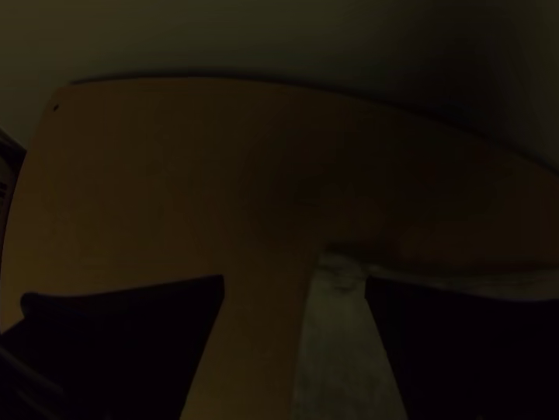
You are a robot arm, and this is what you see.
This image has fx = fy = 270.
Compared with point (80, 166), point (512, 146) is farther from the lens by 27 millimetres.
The straight-line distance between point (209, 49) and point (512, 146) is 306 millimetres.
The distance of point (444, 110) from point (280, 157) is about 160 millimetres.
From point (80, 166) to point (108, 253) it is 79 millimetres.
The z-distance from the camera to point (108, 253) is 155 millimetres.
Measured from the camera, point (280, 157) is 173 millimetres away.
Point (444, 110) sits 198 millimetres from the camera.
